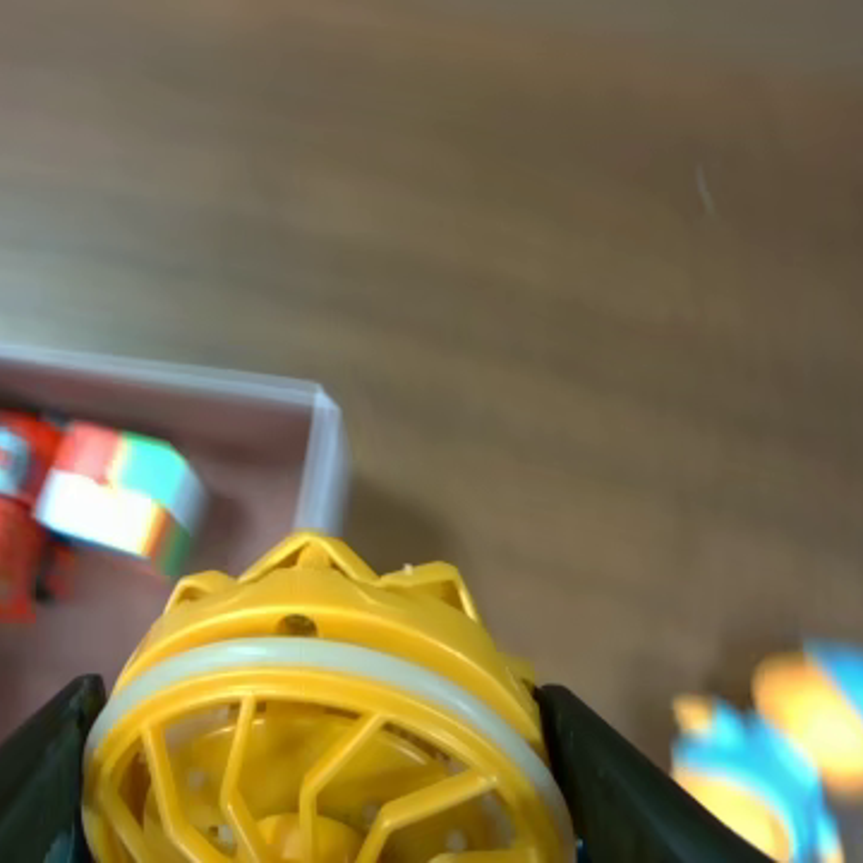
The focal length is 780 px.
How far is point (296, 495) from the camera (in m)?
0.384
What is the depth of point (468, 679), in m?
0.077
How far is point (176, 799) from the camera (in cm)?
7.6
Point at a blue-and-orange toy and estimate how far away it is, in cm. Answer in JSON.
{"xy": [825, 744], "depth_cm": 29.8}
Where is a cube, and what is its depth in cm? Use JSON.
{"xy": [121, 495], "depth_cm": 33.8}
